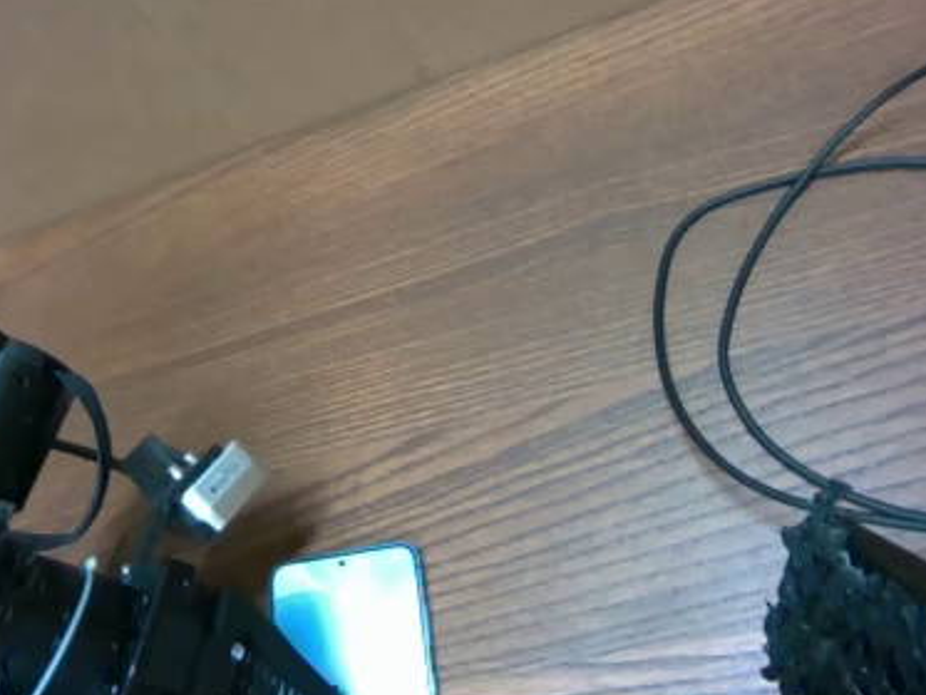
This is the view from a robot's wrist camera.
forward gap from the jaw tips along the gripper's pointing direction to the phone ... 20.9 cm
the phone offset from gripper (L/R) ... left: 2.6 cm
